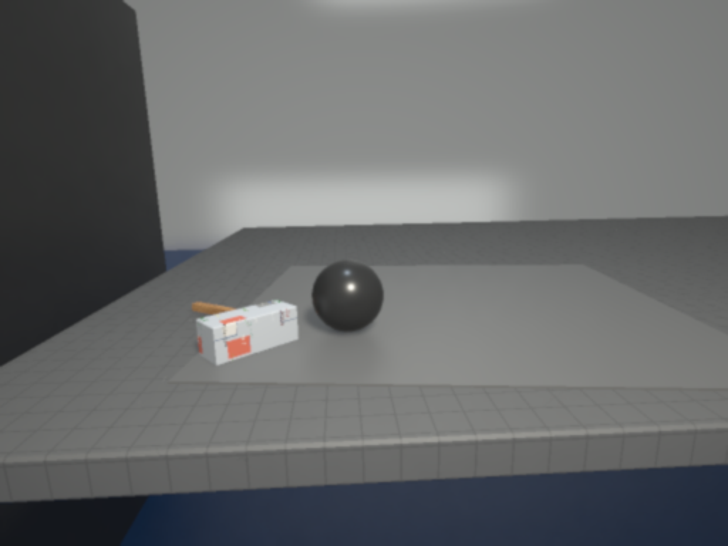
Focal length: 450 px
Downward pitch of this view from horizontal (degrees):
13 degrees
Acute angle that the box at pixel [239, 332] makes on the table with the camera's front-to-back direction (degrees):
46 degrees
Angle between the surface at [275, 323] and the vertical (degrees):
0 degrees
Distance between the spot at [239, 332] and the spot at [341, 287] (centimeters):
9 cm
